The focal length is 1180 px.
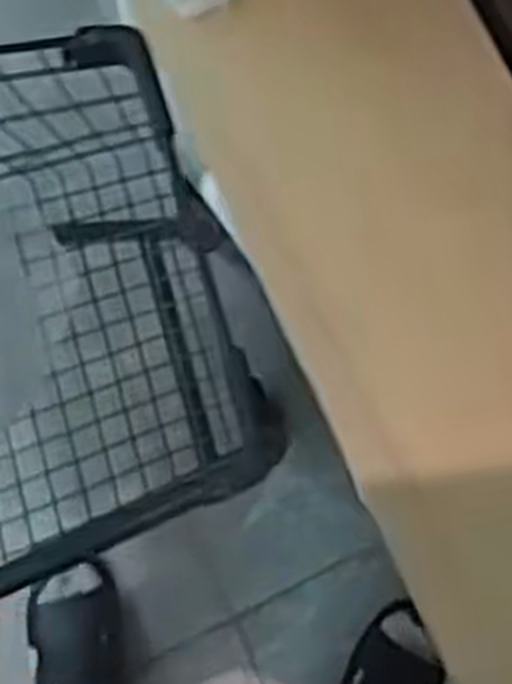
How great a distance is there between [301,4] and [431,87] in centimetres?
10.0

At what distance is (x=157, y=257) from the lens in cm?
100.9

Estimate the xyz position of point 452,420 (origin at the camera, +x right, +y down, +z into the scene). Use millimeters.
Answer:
(117, 46, 707)

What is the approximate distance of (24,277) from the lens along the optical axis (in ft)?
3.35

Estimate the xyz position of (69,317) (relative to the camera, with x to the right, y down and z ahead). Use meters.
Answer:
(-0.158, -0.022, 1.020)

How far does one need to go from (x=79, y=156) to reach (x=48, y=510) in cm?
29.3

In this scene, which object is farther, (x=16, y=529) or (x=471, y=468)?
(x=16, y=529)

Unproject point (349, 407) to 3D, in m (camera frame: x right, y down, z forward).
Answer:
(0.057, 0.038, 0.719)

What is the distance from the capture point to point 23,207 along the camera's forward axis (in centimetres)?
102.2

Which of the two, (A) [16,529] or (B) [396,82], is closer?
(B) [396,82]

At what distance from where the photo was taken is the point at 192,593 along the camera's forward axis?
55.13 inches

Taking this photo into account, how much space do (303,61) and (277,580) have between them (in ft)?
2.64

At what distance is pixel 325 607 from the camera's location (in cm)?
139.3

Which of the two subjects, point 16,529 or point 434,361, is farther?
point 16,529

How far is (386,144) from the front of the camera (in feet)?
2.39

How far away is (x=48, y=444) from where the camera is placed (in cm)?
101.3

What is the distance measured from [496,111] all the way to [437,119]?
0.124ft

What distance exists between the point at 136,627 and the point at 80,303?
1.674 ft

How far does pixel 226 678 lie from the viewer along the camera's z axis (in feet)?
4.56

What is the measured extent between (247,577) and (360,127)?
2.581 ft

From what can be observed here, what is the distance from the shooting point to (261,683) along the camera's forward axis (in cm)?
138.7
